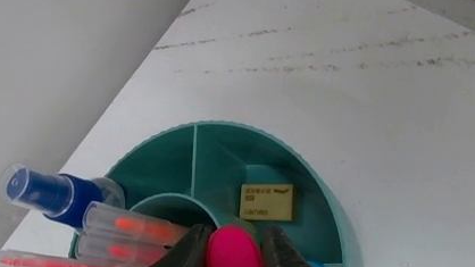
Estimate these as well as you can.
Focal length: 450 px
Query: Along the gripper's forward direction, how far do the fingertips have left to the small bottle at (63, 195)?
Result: Roughly 35 mm
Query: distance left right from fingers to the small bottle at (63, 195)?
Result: Left 77 mm
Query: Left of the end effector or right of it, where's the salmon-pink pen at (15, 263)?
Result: Left
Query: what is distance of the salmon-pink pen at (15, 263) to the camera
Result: Roughly 170 mm
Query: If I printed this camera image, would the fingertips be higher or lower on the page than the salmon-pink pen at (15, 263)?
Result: Higher
